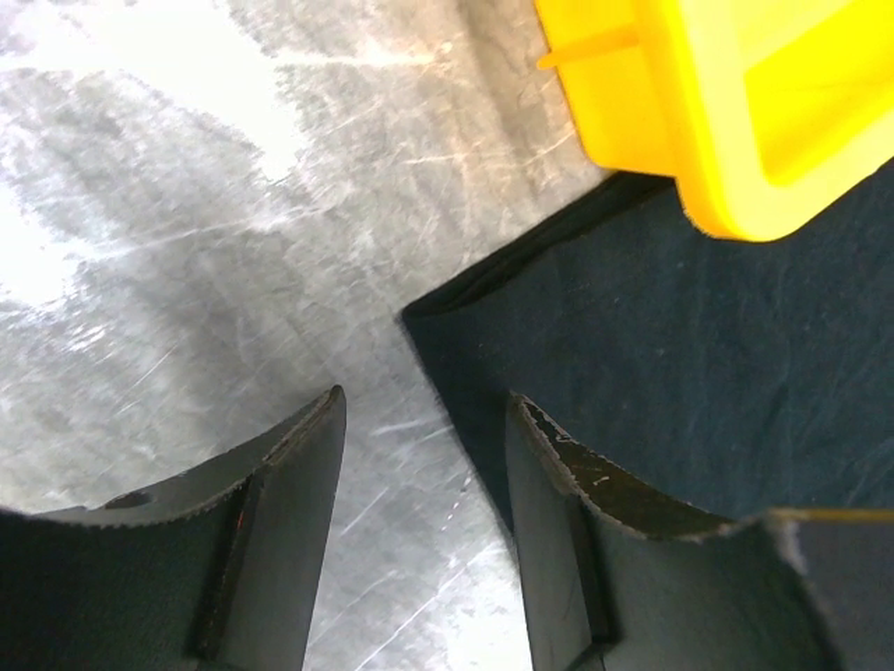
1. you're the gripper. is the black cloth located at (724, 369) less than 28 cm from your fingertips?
yep
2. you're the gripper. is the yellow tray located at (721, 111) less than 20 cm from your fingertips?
yep
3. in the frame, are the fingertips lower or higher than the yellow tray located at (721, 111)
lower
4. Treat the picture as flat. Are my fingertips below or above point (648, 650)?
above
